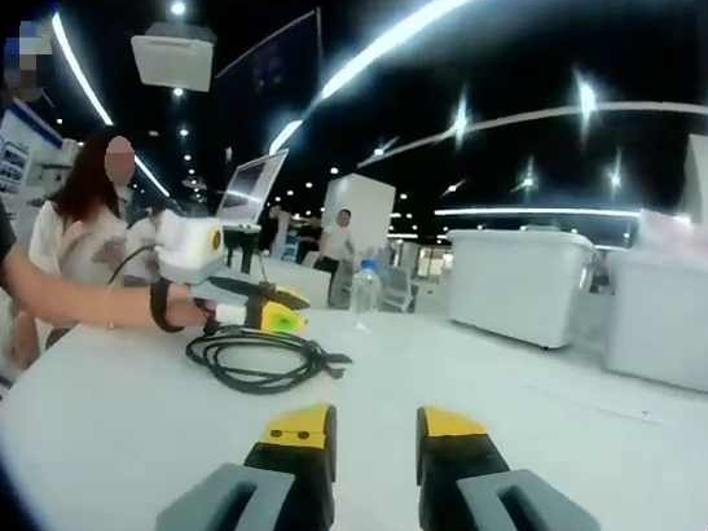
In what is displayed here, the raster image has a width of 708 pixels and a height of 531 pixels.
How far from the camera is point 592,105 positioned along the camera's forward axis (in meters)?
1.508

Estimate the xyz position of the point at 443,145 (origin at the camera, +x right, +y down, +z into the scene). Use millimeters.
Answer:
(1323, -1856, 3763)

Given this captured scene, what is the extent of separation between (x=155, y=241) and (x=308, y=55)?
2.214ft

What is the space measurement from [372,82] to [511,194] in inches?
122.49

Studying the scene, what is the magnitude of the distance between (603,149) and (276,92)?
377.9cm

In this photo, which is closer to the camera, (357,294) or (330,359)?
(330,359)

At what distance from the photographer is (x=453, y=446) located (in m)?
0.067

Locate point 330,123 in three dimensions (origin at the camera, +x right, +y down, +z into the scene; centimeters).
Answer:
(-39.3, -211.9, 371.8)

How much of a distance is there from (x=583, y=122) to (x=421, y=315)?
320.8 centimetres

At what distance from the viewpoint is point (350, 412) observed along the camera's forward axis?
0.726 feet

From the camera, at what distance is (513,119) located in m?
2.298

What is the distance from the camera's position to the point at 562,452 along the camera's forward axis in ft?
0.464

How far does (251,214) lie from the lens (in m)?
0.735

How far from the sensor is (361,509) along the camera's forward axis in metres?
0.106

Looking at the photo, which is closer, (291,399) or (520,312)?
(291,399)

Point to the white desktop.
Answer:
(114, 403)

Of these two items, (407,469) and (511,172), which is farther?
(511,172)

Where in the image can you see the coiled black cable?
[263,359]

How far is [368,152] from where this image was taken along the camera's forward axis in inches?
170.21
